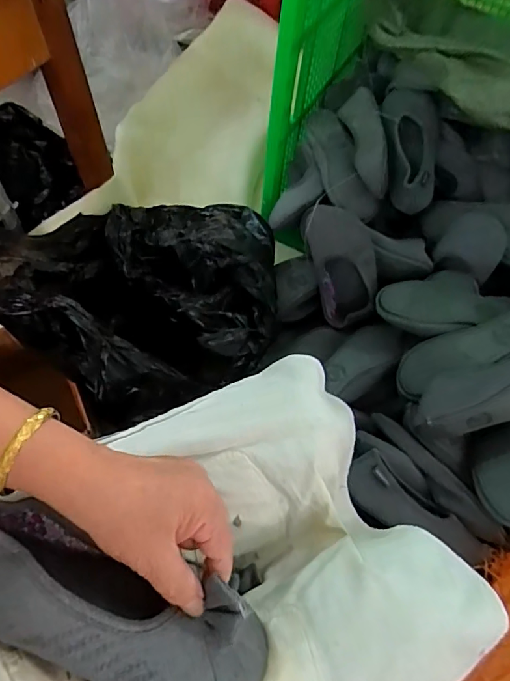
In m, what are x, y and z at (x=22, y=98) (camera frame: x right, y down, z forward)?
(-0.508, -0.528, 1.046)

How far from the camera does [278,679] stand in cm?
32.5

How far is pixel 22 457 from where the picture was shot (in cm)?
28.5

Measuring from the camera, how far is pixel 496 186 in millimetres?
827

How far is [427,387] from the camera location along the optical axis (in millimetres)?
697

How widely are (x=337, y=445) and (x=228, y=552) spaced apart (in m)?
0.17

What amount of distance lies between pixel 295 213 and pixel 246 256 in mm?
179

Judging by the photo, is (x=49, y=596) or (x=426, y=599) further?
(x=426, y=599)

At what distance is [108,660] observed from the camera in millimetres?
296

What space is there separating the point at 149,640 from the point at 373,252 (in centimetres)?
63.2

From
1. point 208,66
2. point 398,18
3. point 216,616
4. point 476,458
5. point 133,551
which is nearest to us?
point 133,551

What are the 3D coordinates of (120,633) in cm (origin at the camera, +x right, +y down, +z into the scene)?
(-8.5, 18.4, 30.1)

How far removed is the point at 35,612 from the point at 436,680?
28.4cm

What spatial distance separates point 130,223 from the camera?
2.572 feet

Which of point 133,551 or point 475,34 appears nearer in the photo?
point 133,551

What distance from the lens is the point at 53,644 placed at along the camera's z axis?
0.962 feet

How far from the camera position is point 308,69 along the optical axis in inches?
31.89

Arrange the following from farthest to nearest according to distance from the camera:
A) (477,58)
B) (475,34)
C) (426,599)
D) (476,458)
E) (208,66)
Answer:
(208,66)
(475,34)
(477,58)
(476,458)
(426,599)

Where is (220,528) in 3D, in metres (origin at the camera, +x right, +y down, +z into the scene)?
(-0.023, 0.124, 0.315)

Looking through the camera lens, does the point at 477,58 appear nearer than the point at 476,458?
No

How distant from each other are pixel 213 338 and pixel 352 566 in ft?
1.15

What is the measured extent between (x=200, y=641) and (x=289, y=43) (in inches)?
27.84

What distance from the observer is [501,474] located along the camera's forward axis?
26.28 inches
